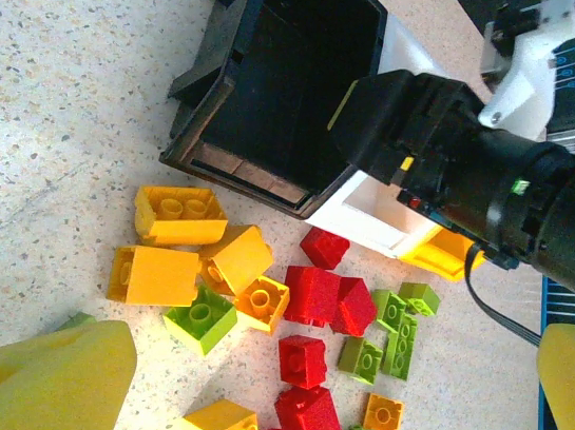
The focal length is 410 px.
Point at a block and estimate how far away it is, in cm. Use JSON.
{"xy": [150, 276], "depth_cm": 22.7}
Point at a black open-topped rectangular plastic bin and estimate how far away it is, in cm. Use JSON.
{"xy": [294, 32], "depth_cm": 36.4}
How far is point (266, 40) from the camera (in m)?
0.341
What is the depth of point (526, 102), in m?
0.226
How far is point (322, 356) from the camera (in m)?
0.314
